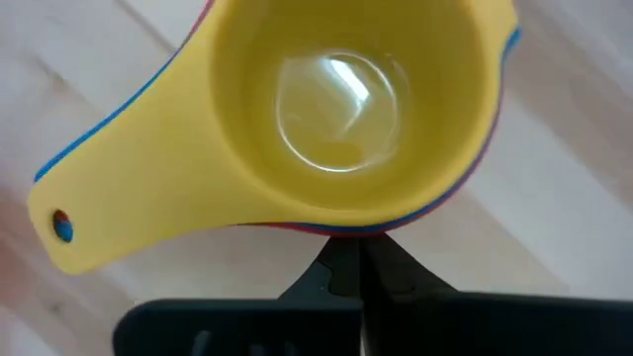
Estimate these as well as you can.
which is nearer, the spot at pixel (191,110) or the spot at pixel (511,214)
The spot at pixel (191,110).

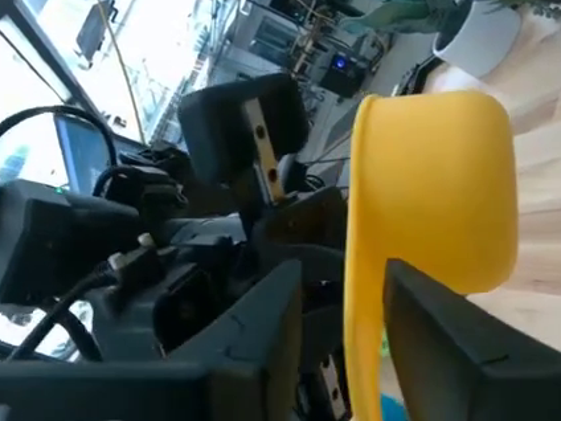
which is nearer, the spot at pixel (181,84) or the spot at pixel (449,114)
The spot at pixel (449,114).

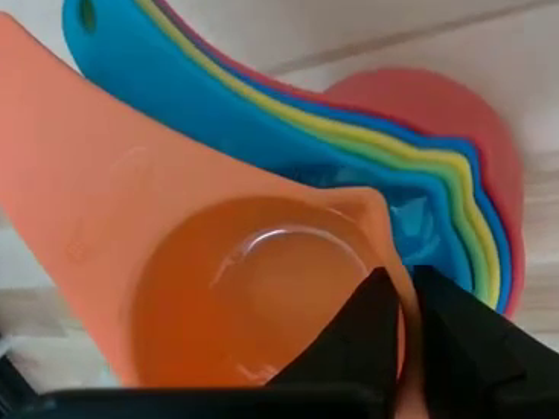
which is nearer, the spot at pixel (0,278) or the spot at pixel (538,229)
The spot at pixel (538,229).

